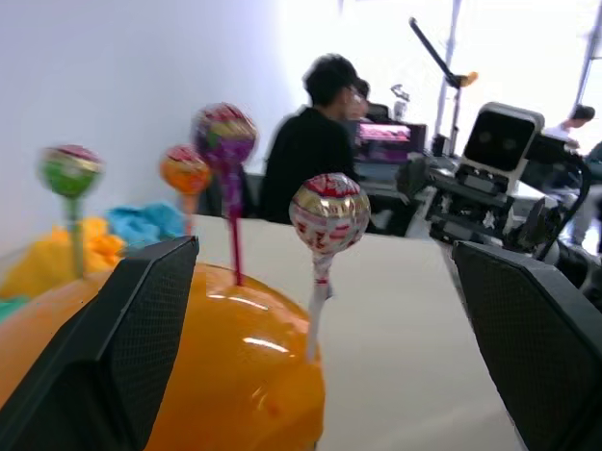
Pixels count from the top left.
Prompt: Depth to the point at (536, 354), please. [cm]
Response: about 6.9 centimetres

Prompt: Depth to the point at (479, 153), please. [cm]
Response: about 28.2 centimetres

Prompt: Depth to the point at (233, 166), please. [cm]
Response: about 16.9 centimetres

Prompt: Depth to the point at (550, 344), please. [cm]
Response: about 6.6 centimetres

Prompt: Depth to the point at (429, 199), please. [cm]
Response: about 30.3 centimetres

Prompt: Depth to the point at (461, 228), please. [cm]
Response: about 28.7 centimetres

